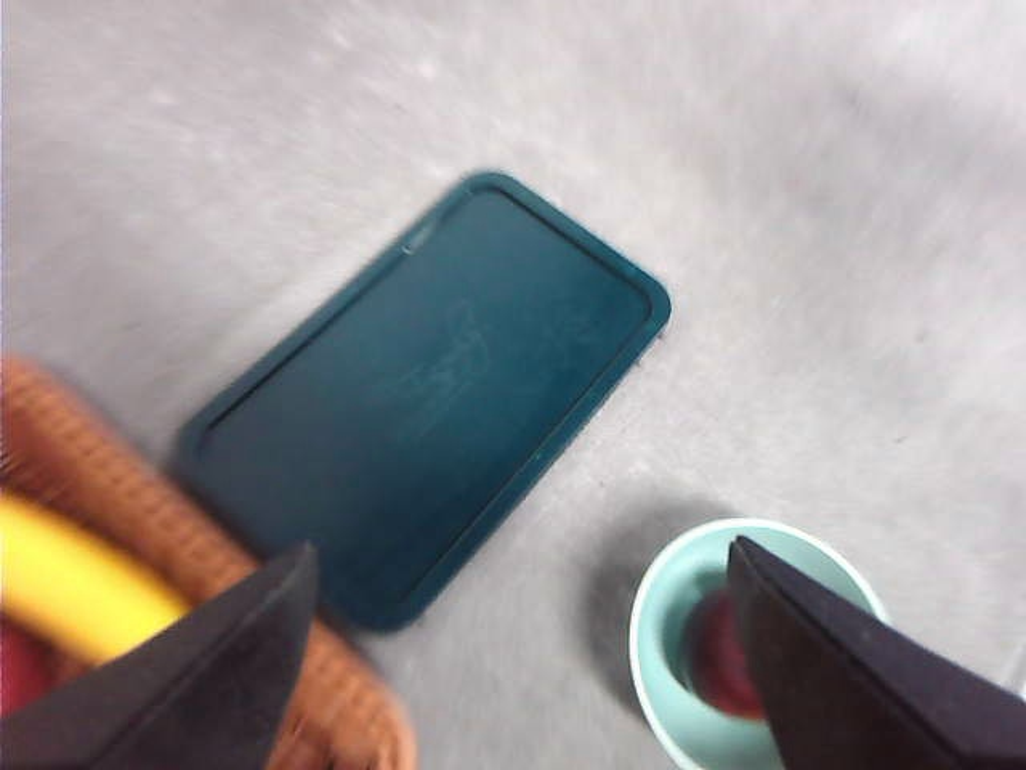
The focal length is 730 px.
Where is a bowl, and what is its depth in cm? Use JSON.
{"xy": [674, 602], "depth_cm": 37.5}
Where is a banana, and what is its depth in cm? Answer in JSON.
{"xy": [72, 586], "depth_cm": 31.5}
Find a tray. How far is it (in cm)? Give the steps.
Location: (435, 387)
Endpoints: (272, 554), (570, 218)
Span in the image = sqrt((570 - 272)^2 + (554 - 218)^2) = 449 px
True span ≈ 26.7 cm
Distance from the camera = focal length * true span / span in the image = 730 * 26.7 / 449 = 43.4 cm
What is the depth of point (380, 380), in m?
0.416
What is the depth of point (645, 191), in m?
0.488
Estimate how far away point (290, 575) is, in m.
0.110
